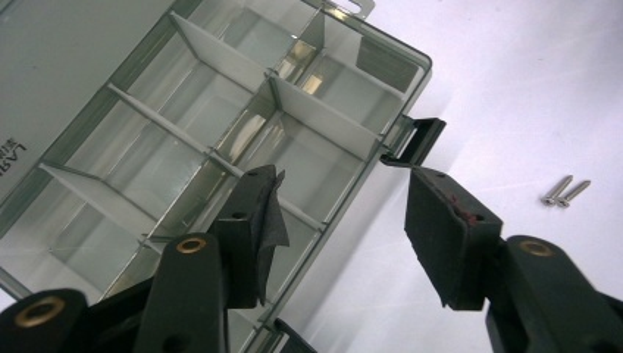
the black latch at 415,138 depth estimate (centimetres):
15
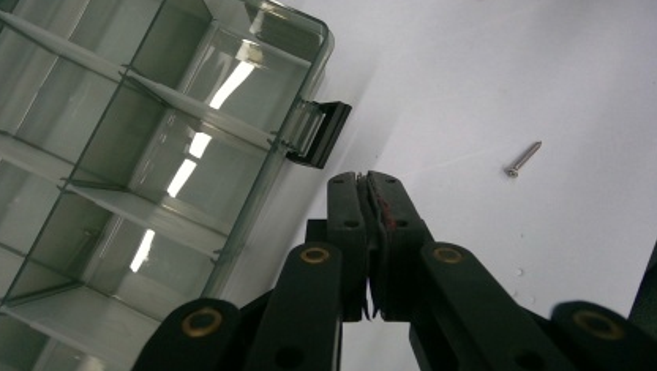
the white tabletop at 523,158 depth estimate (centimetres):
17
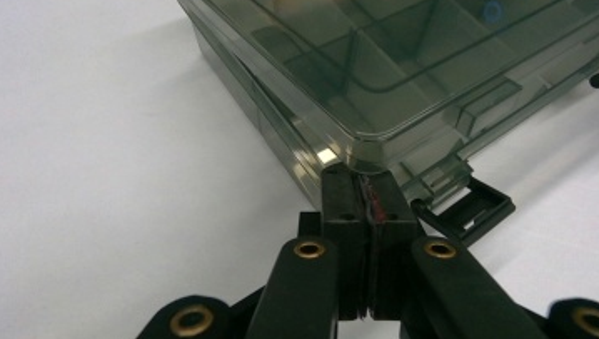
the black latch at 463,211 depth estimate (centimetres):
12
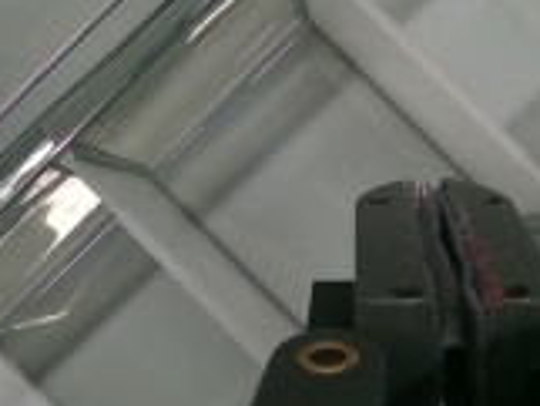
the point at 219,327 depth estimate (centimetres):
15
